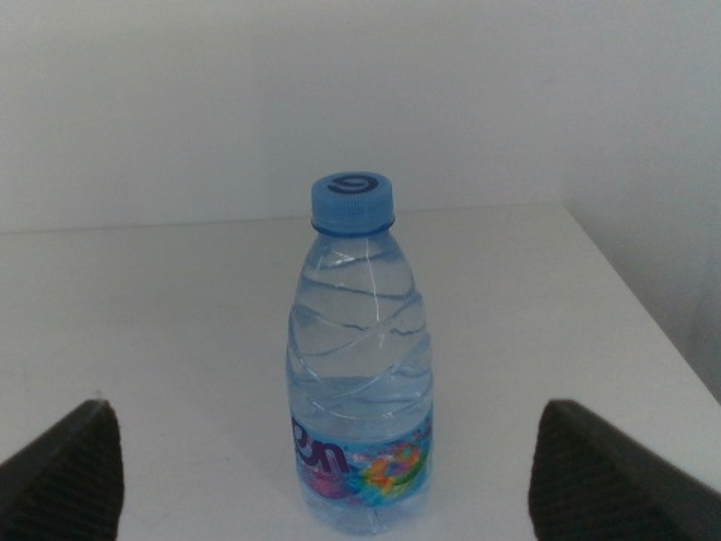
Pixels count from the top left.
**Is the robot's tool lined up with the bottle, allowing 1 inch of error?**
No

